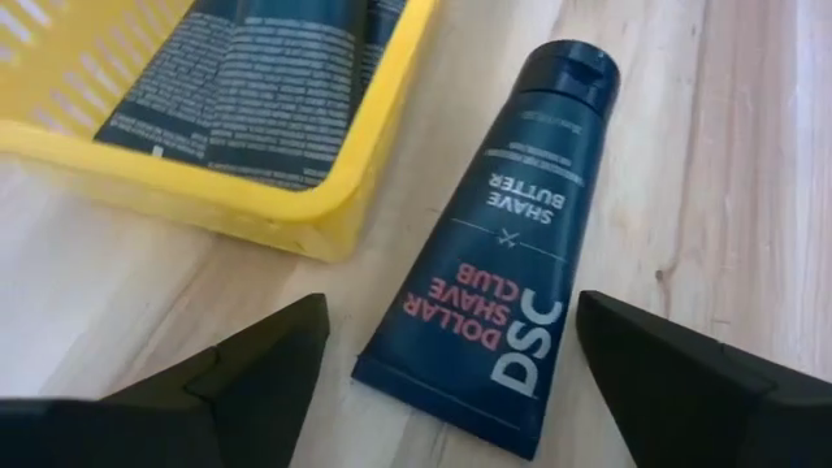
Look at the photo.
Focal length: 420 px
> What's the left-right, up-down, front-back correction to get the jaws on the yellow tray seen at 332,195 (m)? Round it.
0.03m to the left, then 0.03m up, then 0.01m back
